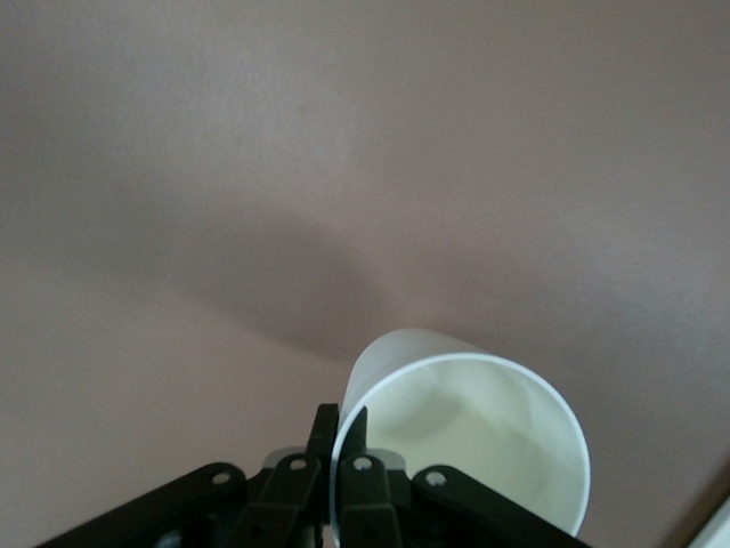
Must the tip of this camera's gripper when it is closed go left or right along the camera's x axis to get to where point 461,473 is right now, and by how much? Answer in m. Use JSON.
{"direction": "right", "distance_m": 0.034}

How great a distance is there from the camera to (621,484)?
28.1cm

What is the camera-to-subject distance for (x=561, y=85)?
0.782 feet

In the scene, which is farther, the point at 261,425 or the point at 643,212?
the point at 261,425

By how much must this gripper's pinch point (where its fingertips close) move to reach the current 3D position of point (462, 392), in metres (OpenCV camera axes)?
(0.056, -0.007, 0.051)

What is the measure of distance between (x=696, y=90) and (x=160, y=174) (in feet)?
1.00

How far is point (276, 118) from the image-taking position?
0.828 feet

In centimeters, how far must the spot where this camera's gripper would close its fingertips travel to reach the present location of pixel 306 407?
12.6

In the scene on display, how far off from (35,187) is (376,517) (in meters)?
0.29

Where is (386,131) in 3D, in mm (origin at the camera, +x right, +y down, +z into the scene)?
(10, -83, 250)

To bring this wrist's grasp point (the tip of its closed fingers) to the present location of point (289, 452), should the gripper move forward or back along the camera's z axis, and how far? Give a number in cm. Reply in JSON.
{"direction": "back", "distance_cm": 3.6}

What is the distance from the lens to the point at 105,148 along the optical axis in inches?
10.36

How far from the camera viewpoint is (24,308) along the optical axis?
287 millimetres

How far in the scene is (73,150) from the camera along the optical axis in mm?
265

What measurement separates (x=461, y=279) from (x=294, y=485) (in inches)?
7.03

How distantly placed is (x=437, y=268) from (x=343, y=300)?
0.06m

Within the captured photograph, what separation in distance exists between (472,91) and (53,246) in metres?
0.27

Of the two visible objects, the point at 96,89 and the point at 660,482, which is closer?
the point at 96,89

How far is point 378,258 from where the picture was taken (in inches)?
10.38

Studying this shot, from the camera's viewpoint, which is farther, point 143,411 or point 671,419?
point 143,411

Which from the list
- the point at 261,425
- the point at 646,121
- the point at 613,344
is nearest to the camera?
the point at 646,121

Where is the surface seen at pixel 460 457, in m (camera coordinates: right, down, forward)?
(0.042, 0.081, 0.201)

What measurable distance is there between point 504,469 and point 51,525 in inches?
13.11

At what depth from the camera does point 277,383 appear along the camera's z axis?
283mm

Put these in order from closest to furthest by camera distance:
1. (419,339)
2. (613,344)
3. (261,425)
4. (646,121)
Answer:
(419,339), (646,121), (613,344), (261,425)

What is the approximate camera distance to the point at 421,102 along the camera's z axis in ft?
0.80

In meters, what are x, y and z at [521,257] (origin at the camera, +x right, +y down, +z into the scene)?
(0.089, -0.013, 0.258)
